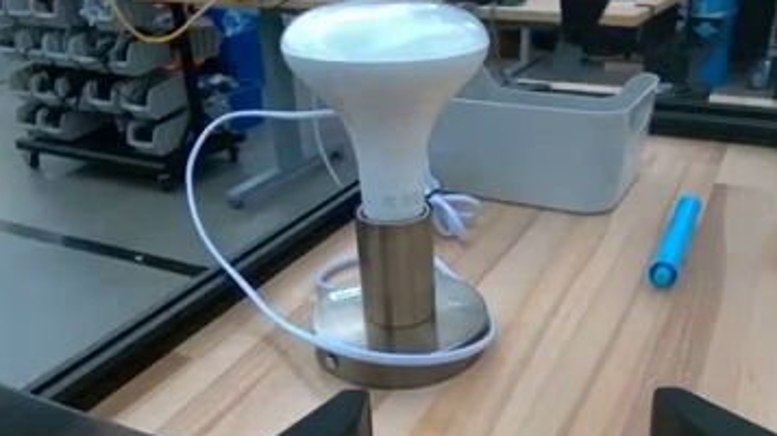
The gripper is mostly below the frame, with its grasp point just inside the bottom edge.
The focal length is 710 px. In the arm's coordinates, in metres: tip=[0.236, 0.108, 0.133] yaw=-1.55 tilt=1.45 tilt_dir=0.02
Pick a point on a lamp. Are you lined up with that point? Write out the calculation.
Lamp: pixel (384, 55)
Where the gripper would land, going straight down: below the image
Error right in the image ≈ -0.038 m
Error up in the image ≈ 0.218 m
Image right, in the arm's axes = (cos(yaw), sin(yaw)) = (cos(-1.55), sin(-1.55)) = (0.021, -1.000)
Image up, in the arm's axes = (-sin(yaw), cos(yaw)) = (1.000, 0.021)
Move = error right × image right + error up × image up = -0.038 × (0.021, -1.000) + 0.218 × (1.000, 0.021) = (0.217, 0.043) m
New position = tip + move = (0.236, 0.108) + (0.217, 0.043) = (0.453, 0.151) m
Distance to move = √(0.217² + 0.043²) = 0.221 m
Lined up (within 0.02 m)? 0.221 ≥ 0.02, so no
